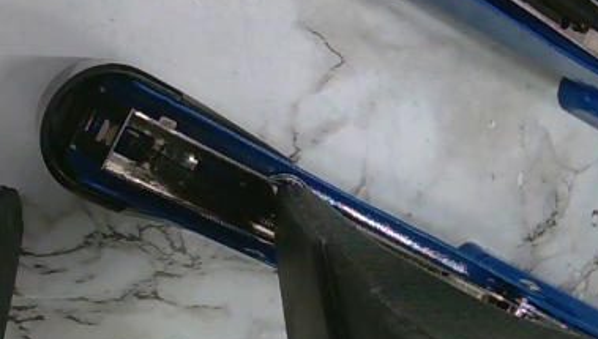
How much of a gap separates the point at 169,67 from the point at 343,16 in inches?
1.92

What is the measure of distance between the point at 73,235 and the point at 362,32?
0.090 meters

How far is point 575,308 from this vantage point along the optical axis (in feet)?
0.783

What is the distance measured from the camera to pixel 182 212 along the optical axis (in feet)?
0.500

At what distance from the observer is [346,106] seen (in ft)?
0.611

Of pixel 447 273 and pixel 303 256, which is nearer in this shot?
pixel 303 256

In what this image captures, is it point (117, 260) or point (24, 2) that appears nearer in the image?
point (24, 2)

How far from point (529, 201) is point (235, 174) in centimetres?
11.5

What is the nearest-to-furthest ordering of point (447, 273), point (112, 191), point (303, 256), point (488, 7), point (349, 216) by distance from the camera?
1. point (303, 256)
2. point (112, 191)
3. point (488, 7)
4. point (349, 216)
5. point (447, 273)

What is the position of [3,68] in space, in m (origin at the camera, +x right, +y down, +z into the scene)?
(-0.063, -0.022, 0.138)

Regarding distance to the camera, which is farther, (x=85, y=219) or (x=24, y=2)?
(x=85, y=219)

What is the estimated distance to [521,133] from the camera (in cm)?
22.2

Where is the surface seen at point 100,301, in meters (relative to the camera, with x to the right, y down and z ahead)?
(-0.049, 0.033, 0.165)

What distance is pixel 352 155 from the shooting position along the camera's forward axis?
0.192 m

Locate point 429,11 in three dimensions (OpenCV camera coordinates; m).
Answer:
(0.035, -0.043, 0.192)

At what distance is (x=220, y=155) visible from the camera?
153mm

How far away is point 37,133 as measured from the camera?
14.4 cm

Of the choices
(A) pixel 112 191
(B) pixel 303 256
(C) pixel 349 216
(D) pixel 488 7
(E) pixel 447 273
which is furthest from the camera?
(E) pixel 447 273

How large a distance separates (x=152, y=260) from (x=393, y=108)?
0.256ft

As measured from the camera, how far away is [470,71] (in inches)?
8.08

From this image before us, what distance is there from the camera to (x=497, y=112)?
21.5 cm

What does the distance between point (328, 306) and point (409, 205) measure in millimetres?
108

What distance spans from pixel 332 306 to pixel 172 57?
0.263 ft
